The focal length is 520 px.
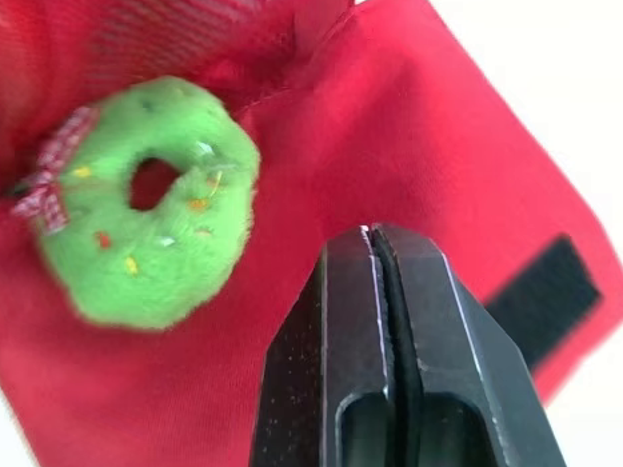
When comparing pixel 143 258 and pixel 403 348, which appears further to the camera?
pixel 143 258

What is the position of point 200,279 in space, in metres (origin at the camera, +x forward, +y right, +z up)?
(0.123, -0.026, -0.011)

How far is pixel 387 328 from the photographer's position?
0.215ft

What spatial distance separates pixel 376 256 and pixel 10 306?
0.094m

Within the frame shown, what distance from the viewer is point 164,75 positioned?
0.483ft

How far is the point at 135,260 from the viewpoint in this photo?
12.0 cm

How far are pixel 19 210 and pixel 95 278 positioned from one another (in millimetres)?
31

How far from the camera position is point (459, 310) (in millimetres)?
66

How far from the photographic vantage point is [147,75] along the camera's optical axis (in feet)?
0.471

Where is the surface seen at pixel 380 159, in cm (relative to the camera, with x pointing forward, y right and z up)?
(14.2, 1.9, 2.0)

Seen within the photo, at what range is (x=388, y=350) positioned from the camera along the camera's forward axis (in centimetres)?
6.2

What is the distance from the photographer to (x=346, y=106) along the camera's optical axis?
0.511 ft

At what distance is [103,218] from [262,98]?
0.216 feet

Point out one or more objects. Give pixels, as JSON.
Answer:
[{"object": "green plush ring", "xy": [147, 202]}]

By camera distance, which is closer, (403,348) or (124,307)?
(403,348)

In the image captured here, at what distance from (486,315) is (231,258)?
0.240ft

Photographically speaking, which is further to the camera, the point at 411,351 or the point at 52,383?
the point at 52,383

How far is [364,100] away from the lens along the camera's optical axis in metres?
0.155
